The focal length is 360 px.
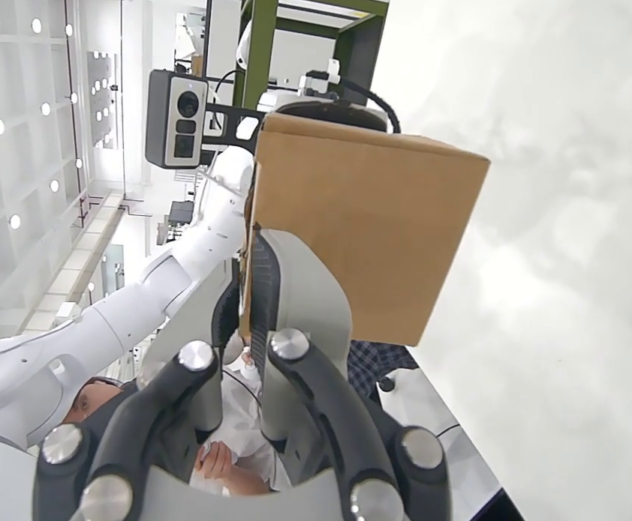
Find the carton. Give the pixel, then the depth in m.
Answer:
(365,214), 0.151 m

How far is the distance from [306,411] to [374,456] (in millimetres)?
19

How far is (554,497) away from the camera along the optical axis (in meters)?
0.30

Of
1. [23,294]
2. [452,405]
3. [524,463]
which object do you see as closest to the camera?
[524,463]

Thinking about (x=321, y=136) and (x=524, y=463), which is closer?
(x=321, y=136)

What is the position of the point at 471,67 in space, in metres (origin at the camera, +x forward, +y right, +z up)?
(0.386, 0.161, 0.201)

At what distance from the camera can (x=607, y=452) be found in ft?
0.87

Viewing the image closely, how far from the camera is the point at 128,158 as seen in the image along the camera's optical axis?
19.654ft

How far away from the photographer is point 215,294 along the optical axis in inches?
4.09

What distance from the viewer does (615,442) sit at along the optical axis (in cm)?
26.1

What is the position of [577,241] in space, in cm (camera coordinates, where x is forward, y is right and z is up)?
(29.2, 19.8, 1.4)

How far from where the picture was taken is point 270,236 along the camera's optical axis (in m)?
0.12

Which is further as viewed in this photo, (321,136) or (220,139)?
(220,139)

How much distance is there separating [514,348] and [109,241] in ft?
21.96

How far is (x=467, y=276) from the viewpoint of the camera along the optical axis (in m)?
0.40

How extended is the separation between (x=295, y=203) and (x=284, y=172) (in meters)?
0.01

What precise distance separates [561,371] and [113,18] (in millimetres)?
7577

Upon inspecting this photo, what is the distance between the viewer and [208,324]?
9.2cm
